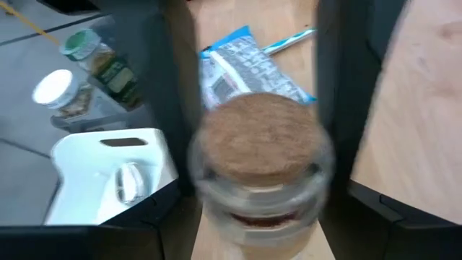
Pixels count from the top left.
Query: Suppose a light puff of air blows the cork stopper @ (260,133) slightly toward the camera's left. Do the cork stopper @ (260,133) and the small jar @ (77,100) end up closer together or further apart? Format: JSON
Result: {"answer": "closer together"}
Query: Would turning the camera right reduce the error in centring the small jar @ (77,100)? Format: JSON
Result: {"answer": "no"}
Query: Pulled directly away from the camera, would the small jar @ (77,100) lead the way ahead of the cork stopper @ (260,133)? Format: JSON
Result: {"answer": "yes"}
